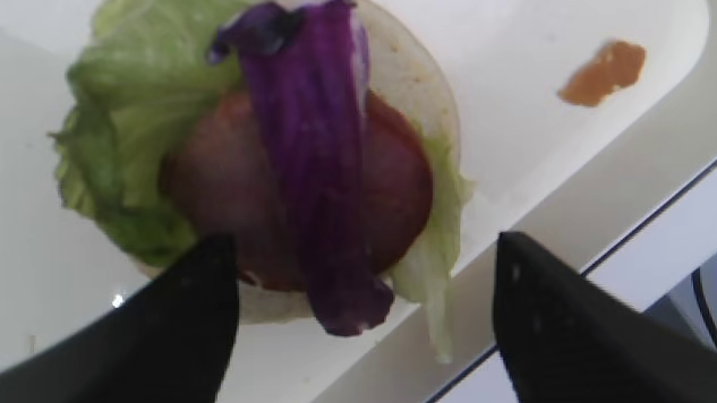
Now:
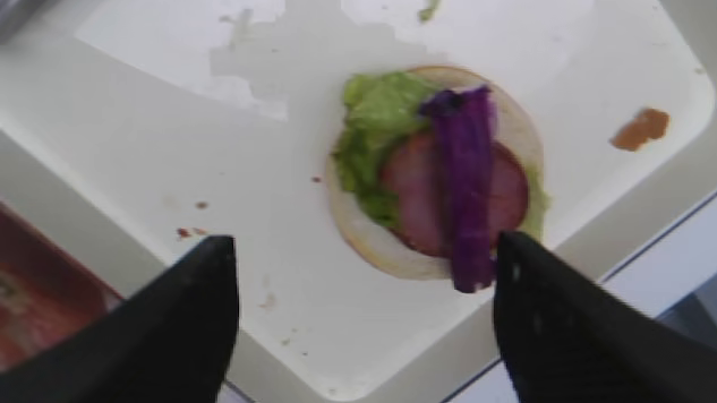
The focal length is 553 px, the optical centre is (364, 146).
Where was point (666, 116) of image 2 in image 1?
[641, 50]
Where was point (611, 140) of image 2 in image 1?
[560, 93]
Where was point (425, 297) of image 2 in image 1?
[297, 337]
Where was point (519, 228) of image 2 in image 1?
[424, 237]
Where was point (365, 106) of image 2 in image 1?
[106, 39]
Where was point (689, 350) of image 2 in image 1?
on the gripper
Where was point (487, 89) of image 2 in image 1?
[347, 3]
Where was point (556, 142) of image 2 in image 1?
[480, 97]
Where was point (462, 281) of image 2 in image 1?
[339, 325]
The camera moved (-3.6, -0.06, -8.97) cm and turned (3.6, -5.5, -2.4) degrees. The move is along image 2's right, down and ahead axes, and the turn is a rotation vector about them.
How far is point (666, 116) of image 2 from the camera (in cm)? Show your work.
In image 1: (641, 50)
Lens distortion: small
With the camera's turn undone = (641, 50) rotated by (-3.6, 5.5, 2.4) degrees = (712, 94)
Shift in x = 712 - 666 = 46 px
Pixels from centre = 712 - 364 = 348 px
Depth = (focal length * move right - pixels from centre * move ahead) / shift = (553 * (-3.6) - 348 * (-8.97)) / 46 = (-1990.8 - (-3121.56)) / 46 = 1130.76 / 46 = 24.6 cm
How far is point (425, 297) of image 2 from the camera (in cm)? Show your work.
In image 1: (297, 337)
Lens distortion: small
With the camera's turn undone = (297, 337) rotated by (-3.6, 5.5, 2.4) degrees = (341, 373)
Shift in x = 341 - 425 = -84 px
Pixels from centre = 341 - 364 = -23 px
Depth = (focal length * move right - pixels from centre * move ahead) / shift = (553 * (-3.6) - (-23) * (-8.97)) / (-84) = (-1990.8 - 206.31) / (-84) = -2197.11 / (-84) = 26.2 cm
